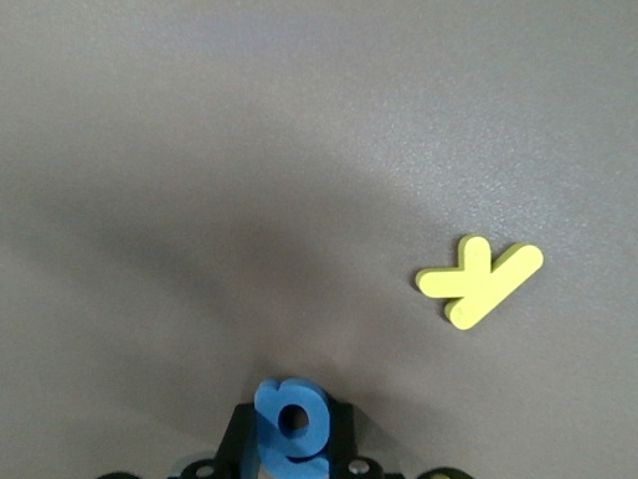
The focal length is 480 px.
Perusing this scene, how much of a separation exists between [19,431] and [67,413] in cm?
1.8

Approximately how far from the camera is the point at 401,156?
5.68 inches

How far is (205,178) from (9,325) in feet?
0.268

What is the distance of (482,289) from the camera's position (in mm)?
139

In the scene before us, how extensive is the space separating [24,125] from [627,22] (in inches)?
7.19

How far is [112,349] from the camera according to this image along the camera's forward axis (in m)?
0.154

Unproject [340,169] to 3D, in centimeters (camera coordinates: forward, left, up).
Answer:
(14.6, -0.7, 2.1)

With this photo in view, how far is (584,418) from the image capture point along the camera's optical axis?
0.482 ft

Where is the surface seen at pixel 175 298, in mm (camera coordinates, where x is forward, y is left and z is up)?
(152, 45, -19)

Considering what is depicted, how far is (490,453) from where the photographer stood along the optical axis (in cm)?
15.0

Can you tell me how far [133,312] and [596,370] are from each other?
0.147m

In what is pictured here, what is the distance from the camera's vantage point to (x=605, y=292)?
0.471ft

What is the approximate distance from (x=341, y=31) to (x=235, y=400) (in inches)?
4.66

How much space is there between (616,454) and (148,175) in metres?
0.171

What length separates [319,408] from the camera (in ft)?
0.473

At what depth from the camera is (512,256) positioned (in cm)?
13.8

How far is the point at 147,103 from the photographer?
0.148 m

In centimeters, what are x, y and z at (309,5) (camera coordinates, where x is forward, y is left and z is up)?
(14.2, 0.3, 6.8)
